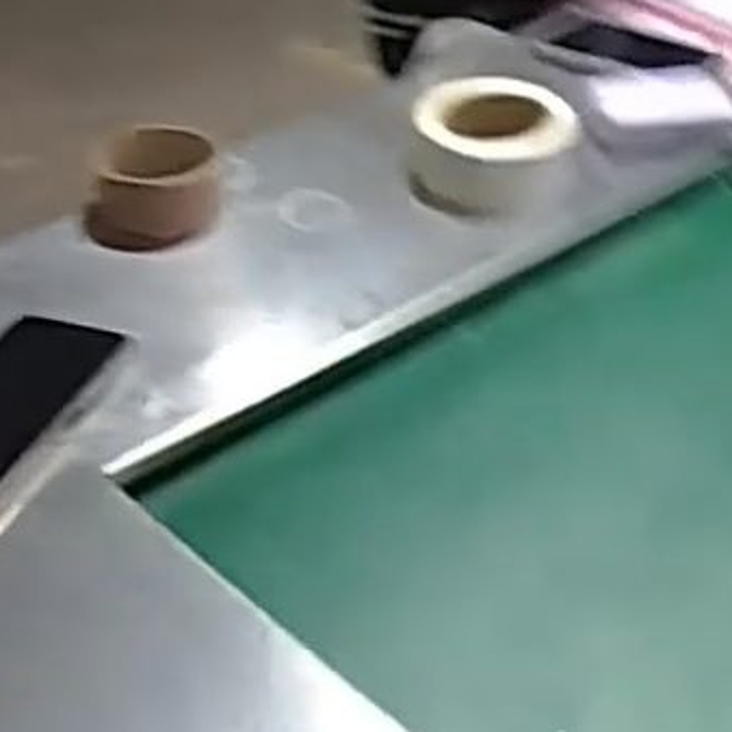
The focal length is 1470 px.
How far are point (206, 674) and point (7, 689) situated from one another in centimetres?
9.0

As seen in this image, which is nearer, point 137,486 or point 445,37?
point 137,486

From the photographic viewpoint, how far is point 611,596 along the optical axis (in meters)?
0.767

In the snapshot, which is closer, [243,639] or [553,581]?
[243,639]

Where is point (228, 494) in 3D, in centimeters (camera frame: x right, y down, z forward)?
(-7.5, 7.0, 80.2)

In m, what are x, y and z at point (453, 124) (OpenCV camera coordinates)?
(0.063, -0.172, 1.054)

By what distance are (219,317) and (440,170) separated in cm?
20.4

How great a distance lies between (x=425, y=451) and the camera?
0.849m

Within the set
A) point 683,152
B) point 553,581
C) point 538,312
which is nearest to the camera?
point 553,581

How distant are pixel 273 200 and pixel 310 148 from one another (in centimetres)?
7.7

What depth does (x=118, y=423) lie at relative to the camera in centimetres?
83.2

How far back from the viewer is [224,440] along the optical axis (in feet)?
2.741

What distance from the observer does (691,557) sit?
0.790 meters

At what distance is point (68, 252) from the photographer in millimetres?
981

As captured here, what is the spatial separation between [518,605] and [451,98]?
17.94 inches

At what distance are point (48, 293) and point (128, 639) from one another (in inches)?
11.99

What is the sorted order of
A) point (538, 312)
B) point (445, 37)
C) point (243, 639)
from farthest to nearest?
point (445, 37), point (538, 312), point (243, 639)

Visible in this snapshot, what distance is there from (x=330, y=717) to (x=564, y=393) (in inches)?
12.56

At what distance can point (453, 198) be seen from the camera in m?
1.024

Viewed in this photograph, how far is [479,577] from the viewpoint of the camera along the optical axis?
0.772 meters

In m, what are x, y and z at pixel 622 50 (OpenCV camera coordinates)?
(0.211, -0.258, 1.209)

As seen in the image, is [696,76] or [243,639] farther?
[696,76]

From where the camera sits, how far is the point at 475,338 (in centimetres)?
93.3
